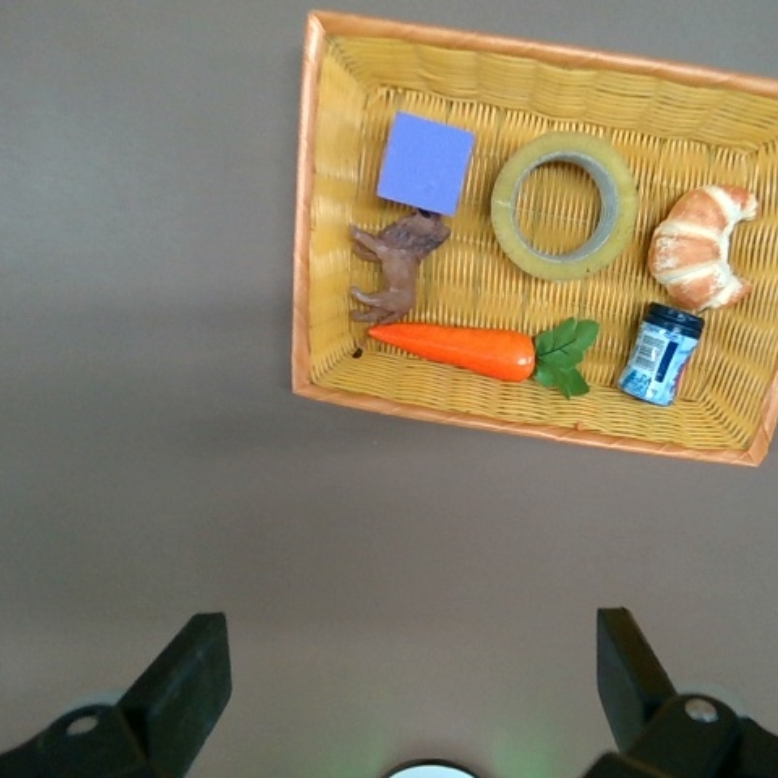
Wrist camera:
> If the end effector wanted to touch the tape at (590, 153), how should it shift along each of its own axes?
Right 0.115 m; up 0.201 m; forward 0.328 m
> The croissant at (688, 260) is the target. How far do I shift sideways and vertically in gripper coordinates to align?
Right 0.194 m; up 0.124 m
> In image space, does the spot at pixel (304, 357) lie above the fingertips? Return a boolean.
True
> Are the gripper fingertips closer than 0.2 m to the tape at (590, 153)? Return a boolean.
False
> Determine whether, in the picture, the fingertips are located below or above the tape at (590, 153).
Below
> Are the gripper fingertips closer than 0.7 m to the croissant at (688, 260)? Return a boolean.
True
